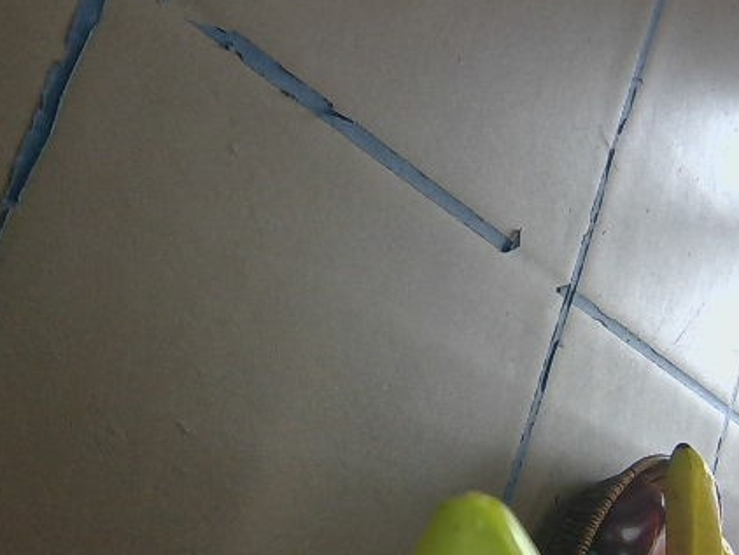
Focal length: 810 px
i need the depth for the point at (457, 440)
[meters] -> I'd say 0.394 meters.
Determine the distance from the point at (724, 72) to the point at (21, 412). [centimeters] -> Approximately 46.4 centimeters.
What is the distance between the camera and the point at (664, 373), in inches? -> The camera is 19.6 inches from the point at (664, 373).
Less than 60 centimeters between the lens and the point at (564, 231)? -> Yes.
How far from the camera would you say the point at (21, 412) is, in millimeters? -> 275 millimeters.
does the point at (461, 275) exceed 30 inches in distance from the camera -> No.
